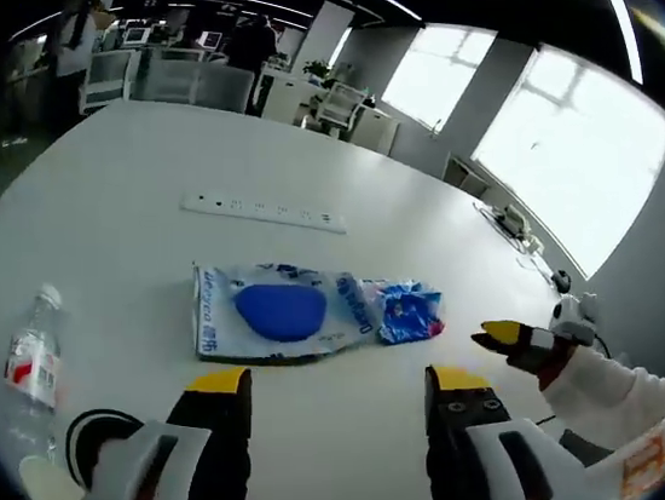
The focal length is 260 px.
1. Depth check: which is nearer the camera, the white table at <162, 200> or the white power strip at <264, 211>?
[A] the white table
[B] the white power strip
[A]
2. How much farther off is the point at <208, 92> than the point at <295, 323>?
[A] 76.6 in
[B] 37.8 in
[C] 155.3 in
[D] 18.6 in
[D]
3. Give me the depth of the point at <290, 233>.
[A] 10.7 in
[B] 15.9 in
[B]
